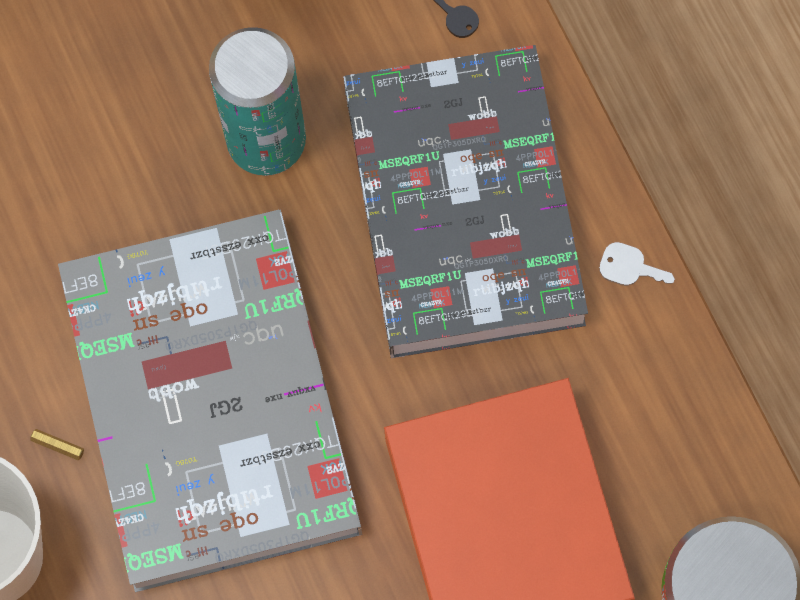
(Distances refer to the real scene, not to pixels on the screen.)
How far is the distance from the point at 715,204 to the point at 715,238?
0.108 feet

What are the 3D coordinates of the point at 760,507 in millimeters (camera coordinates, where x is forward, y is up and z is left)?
(1619, -132, -229)

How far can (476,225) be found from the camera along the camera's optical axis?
64.78 inches

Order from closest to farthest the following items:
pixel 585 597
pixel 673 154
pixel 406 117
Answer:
pixel 585 597 → pixel 406 117 → pixel 673 154

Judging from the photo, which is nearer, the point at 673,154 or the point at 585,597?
the point at 585,597

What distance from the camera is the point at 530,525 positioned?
1577 millimetres

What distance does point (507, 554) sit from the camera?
1572mm

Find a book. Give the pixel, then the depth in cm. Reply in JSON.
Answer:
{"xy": [208, 401], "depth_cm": 161.8}

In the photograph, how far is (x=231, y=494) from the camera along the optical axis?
1.601 m

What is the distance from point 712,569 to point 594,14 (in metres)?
0.932

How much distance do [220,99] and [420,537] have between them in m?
0.298

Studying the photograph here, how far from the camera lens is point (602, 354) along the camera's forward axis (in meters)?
1.650

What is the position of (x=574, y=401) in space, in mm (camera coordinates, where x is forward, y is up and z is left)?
(1600, -64, -110)

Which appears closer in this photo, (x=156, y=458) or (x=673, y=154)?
(x=156, y=458)

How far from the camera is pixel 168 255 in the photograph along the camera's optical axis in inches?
64.84

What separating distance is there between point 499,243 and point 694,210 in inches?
28.68

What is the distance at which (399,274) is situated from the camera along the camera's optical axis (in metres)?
1.637

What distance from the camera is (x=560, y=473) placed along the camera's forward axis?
158.6 cm
